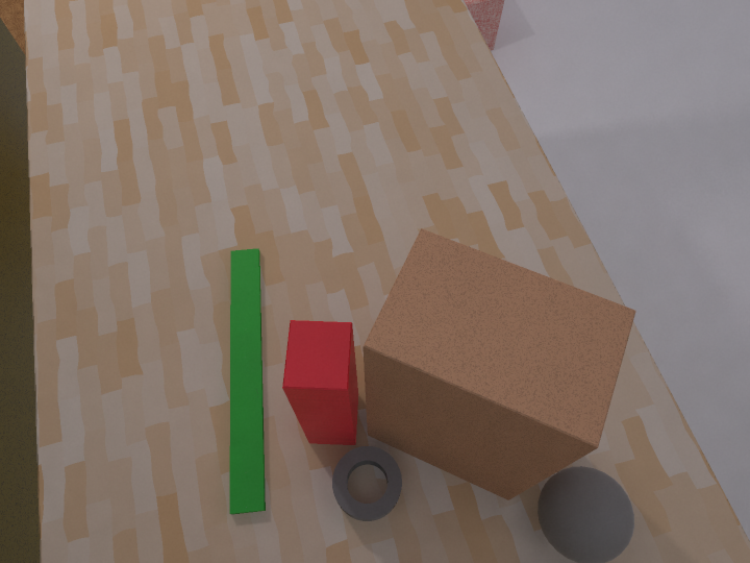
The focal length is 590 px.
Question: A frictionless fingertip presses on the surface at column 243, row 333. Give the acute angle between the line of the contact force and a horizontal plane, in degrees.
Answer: About 90 degrees

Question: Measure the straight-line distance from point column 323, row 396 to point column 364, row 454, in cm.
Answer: About 13 cm

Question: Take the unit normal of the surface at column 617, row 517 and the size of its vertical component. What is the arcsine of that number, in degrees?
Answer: About 67 degrees

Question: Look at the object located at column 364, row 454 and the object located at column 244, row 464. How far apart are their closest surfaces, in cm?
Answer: About 5 cm

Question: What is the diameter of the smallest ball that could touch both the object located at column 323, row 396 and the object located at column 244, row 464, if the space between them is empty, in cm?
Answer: About 4 cm

